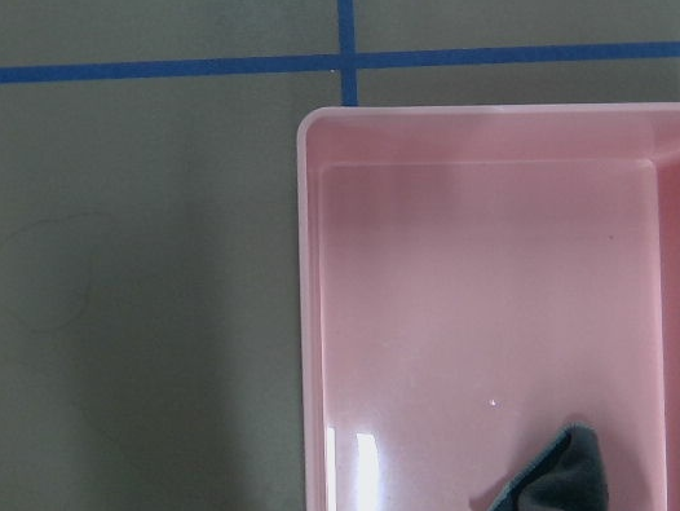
Query: For the spot at pixel column 423, row 466 and the spot at pixel column 335, row 118, which is farther from the camera?
Result: The spot at pixel column 423, row 466
Query: Could you estimate how far the spot at pixel column 557, row 1 is from the camera?
Result: 39.1 cm
Query: Estimate how far from the lens the spot at pixel column 220, row 4 is.
Result: 37.9 cm
Query: At what distance from the camera does the spot at pixel column 291, row 86 appear?
Result: 38.2 cm
Query: Where along the depth axis is the spot at pixel column 608, row 98, counting from the camera?
Result: 39.3 cm
Query: distance from camera to the spot at pixel column 126, row 175?
Result: 37.6 cm
Query: Could you tell me how far apart the spot at pixel column 291, row 86 and the spot at pixel column 335, row 118 really are?
Result: 11.2 cm
